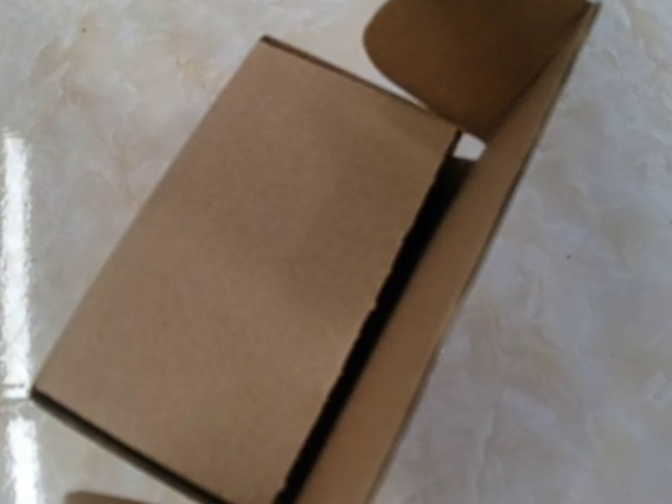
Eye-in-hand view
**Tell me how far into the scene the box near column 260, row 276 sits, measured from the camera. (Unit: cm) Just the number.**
13.1

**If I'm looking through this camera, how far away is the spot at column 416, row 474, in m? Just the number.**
0.223

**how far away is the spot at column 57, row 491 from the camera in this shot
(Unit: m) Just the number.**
0.207

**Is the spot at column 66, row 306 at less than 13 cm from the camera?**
no

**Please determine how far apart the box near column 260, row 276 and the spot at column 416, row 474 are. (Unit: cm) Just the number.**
13.0

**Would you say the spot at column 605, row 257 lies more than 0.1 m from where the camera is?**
yes

